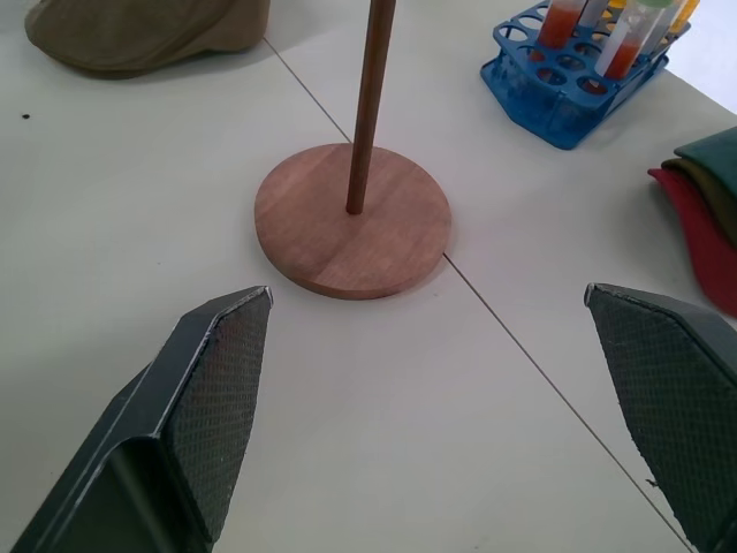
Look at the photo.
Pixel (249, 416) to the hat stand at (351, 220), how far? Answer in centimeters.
26.0 cm.
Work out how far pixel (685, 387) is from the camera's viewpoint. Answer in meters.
0.070 m.
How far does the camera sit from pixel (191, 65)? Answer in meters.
0.436 m.
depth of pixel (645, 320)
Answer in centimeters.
8.1 cm.
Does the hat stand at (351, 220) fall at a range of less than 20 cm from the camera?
Nope.
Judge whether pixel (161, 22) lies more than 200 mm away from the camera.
Yep.
